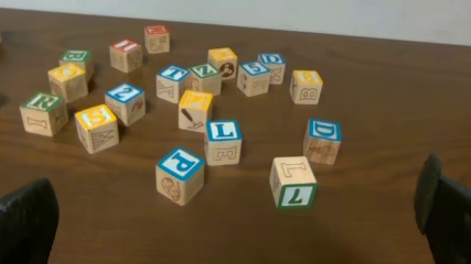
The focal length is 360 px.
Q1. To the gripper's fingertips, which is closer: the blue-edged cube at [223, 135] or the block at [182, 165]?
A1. The block

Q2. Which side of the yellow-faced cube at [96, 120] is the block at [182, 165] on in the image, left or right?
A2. Right

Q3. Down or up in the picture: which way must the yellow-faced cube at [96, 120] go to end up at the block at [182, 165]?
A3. Down

